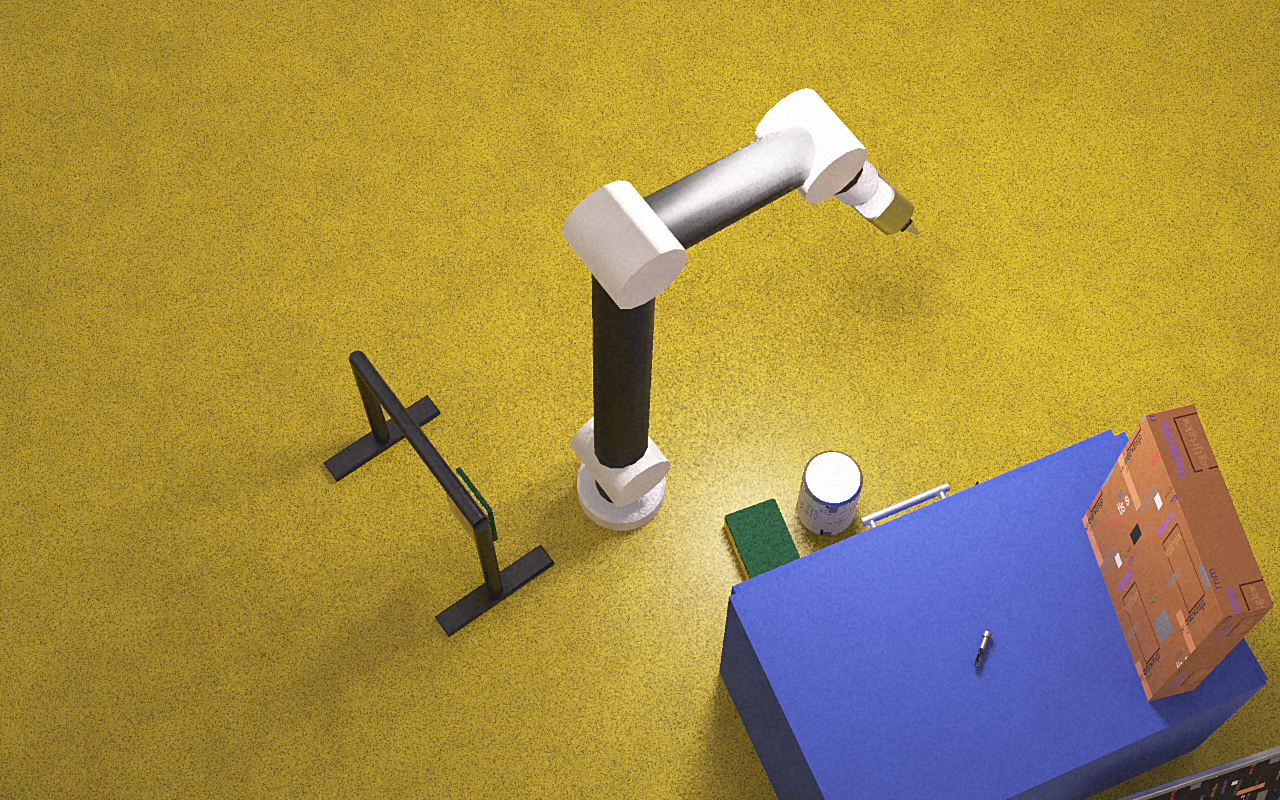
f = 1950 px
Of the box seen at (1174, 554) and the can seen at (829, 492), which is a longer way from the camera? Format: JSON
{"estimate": "can"}
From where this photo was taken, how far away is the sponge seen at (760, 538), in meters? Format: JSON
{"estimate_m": 2.42}
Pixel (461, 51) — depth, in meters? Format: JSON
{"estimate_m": 2.75}
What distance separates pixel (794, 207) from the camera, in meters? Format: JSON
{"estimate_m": 2.65}
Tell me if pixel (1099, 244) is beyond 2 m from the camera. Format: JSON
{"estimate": true}
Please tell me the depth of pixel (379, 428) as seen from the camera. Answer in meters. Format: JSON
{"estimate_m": 2.45}
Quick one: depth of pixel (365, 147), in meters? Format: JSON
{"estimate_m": 2.69}
